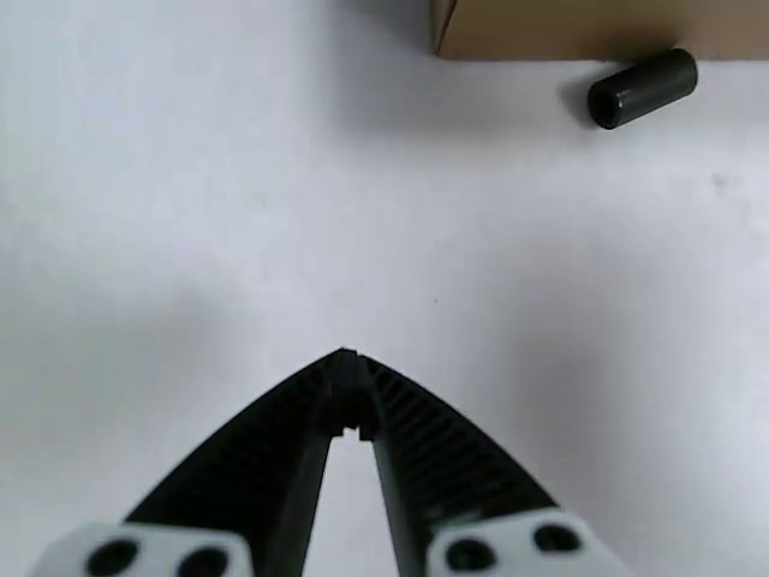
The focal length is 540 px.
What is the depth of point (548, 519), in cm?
7.9
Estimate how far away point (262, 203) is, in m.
0.191
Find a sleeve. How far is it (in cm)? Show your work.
Position in the image: (641, 89)
Endpoints: (632, 64), (653, 111)
Span in the image = sqrt((653 - 632)^2 + (111 - 64)^2) = 51 px
True span: about 1.8 cm
Depth = focal length * true span / span in the image = 540 * 1.8 / 51 = 19.1 cm
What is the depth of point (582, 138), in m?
0.204
